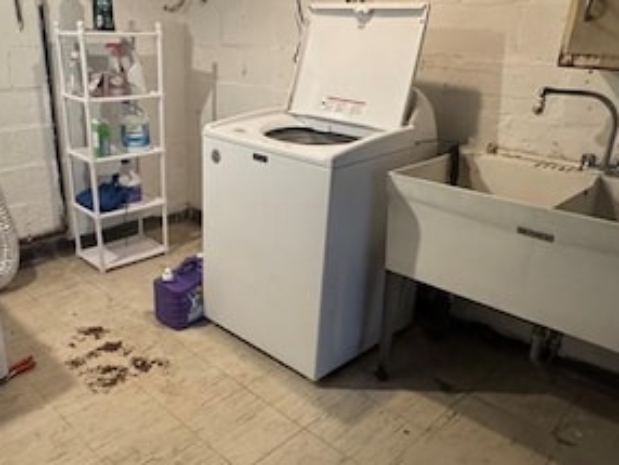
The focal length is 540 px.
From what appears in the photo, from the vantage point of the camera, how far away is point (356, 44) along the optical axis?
2320mm

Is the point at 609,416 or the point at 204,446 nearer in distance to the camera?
the point at 204,446

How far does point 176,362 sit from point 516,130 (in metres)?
1.64

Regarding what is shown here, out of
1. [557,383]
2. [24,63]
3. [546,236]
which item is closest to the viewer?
[546,236]

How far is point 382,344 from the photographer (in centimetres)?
212

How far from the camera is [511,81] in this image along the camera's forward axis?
2.23 meters

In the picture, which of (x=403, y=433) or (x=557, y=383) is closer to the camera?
(x=403, y=433)

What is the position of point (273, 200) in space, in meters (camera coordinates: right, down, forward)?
(-0.15, -0.12, 1.97)

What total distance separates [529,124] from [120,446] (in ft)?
6.26

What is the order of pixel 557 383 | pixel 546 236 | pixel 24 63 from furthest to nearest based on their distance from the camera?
pixel 24 63 > pixel 557 383 > pixel 546 236

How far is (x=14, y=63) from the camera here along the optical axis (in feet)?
8.63

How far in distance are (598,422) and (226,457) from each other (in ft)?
4.34

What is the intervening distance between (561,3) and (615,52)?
52 centimetres

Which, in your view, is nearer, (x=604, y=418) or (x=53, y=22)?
(x=604, y=418)

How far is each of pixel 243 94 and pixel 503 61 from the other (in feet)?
4.79

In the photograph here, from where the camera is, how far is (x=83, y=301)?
2.58m

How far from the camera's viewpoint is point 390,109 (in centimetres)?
220

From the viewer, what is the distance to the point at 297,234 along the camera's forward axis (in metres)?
1.95

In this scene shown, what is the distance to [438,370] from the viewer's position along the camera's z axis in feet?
7.50

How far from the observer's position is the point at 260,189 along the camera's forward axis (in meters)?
2.01

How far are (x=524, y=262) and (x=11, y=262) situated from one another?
2315 mm

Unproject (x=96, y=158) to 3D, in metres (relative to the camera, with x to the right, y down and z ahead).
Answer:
(-1.14, -0.38, 2.71)

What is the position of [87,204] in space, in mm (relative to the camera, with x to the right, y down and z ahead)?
(-1271, -157, 2906)
